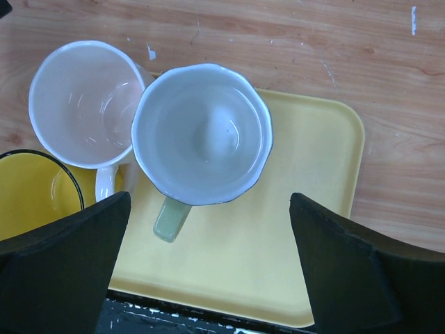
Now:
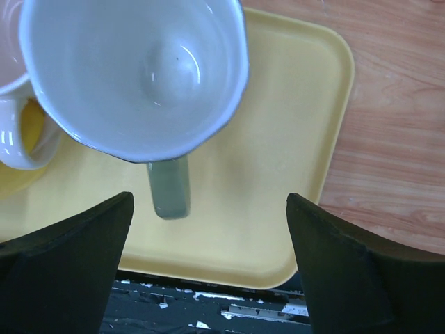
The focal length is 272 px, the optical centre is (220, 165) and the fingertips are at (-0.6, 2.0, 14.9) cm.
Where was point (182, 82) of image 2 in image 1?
[225, 144]
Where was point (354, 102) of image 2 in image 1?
[369, 157]
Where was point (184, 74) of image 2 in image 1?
[227, 138]
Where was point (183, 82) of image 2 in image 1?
[226, 144]
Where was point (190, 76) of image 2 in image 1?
[232, 139]
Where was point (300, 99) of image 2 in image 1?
[320, 157]
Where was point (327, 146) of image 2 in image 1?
[347, 195]
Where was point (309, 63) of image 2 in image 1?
[326, 129]
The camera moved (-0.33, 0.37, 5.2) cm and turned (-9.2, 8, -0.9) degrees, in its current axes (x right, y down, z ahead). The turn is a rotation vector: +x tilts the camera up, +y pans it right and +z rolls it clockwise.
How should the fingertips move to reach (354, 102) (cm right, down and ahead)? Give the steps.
Match in image 1: (369, 157)
Lens distortion: small
With the camera's turn undone = (369, 157) rotated by (9.2, -8, 0.9) degrees = (325, 117)
Disparity in x = 325 - 354 = -29 px
Pixels from centre = 325 - 220 = 105 px
Depth = (focal length · move right - pixels from centre · move ahead) / disparity = (272 · (-0.33) - 105 · 5.2) / (-29) = (-89.76 - 546) / (-29) = -635.76 / (-29) = 21.9 cm
Right of the camera ≈ 11.0 cm
Down from the camera ≈ -5.1 cm
From the fingertips = (right, down, depth) - fingertips = (11.0, -5.1, 21.9) - (-0.6, 2.0, 14.9) = (11.6, -7.1, 7.0) cm
Between the fingers? no
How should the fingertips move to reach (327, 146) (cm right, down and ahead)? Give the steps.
Match in image 1: (347, 195)
Lens distortion: small
With the camera's turn undone = (347, 195) rotated by (9.2, -8, 0.9) degrees = (303, 152)
Disparity in x = 303 - 327 = -24 px
Pixels from centre = 303 - 220 = 83 px
Depth = (focal length · move right - pixels from centre · move ahead) / disparity = (272 · (-0.33) - 83 · 5.2) / (-24) = (-89.76 - 431.6) / (-24) = -521.36 / (-24) = 21.7 cm
Right of the camera = (x - centre x) · depth / focal length = (327 - 220) · 21.7 / 272 = 8.5 cm
Down from the camera = (y - centre y) · depth / focal length = (146 - 165) · 21.7 / 272 = -1.5 cm
From the fingertips = (right, down, depth) - fingertips = (8.5, -1.5, 21.7) - (-0.6, 2.0, 14.9) = (9.1, -3.5, 6.8) cm
Between the fingers? no
